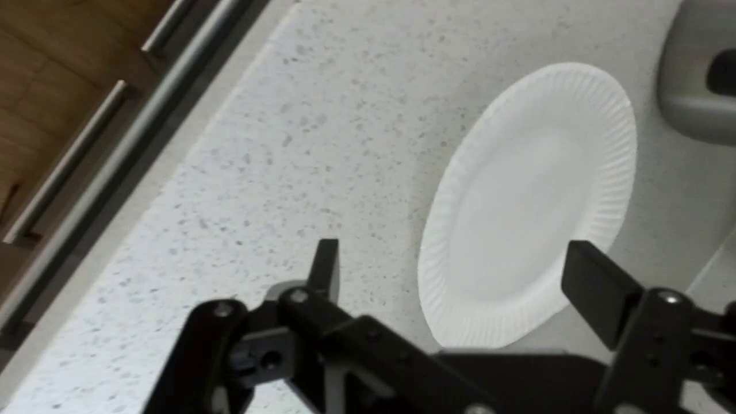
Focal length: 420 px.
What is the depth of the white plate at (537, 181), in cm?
31.3
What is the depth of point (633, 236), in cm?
42.6
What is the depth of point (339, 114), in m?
0.21
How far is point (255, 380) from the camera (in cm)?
11.4
